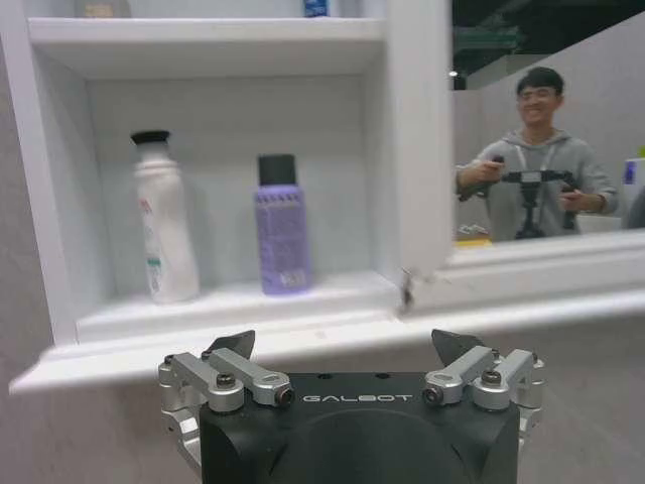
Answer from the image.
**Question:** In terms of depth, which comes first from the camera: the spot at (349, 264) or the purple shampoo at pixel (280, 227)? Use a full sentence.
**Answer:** When the spot at (349, 264) and the purple shampoo at pixel (280, 227) are compared by distance to the camera, the closer is the purple shampoo at pixel (280, 227).

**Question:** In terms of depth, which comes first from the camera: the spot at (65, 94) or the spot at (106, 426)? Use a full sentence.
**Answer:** When the spot at (65, 94) and the spot at (106, 426) are compared by distance to the camera, the closer is the spot at (65, 94).

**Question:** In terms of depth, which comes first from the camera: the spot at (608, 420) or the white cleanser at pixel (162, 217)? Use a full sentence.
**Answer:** When the spot at (608, 420) and the white cleanser at pixel (162, 217) are compared by distance to the camera, the closer is the white cleanser at pixel (162, 217).

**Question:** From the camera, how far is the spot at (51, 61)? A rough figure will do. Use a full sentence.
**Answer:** The depth of the spot at (51, 61) is 29 centimeters.

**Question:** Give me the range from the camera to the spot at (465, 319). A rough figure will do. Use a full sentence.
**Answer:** The photo places the spot at (465, 319) at a depth of 32 centimeters.

